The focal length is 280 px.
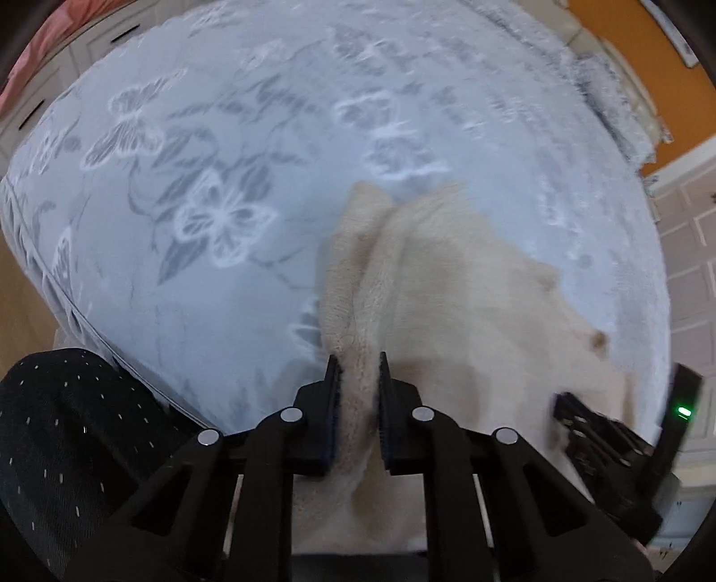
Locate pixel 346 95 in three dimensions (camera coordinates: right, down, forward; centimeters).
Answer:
(-1.1, -19.3, 22.3)

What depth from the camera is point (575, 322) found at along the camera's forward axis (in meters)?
0.242

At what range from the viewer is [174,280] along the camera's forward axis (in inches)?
5.82

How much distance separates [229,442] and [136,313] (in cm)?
12.8

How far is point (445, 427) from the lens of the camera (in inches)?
2.76

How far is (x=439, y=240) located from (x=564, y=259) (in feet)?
0.744

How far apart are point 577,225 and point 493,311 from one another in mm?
292

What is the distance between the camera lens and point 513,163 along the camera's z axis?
28.5cm

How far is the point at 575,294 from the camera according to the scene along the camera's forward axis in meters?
0.267

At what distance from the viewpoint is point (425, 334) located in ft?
0.553

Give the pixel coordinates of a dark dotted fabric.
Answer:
[54,430]

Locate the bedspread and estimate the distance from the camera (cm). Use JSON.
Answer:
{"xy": [202, 157], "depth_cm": 16.8}

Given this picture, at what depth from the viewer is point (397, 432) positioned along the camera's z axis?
7.3 centimetres

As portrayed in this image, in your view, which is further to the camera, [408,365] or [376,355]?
[408,365]

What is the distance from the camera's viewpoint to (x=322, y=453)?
0.065 metres

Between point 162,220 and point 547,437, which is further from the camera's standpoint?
point 547,437

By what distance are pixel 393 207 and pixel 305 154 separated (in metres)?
0.083

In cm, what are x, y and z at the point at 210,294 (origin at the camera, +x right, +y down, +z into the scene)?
(-9.0, 0.2, 15.4)

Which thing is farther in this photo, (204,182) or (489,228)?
(489,228)
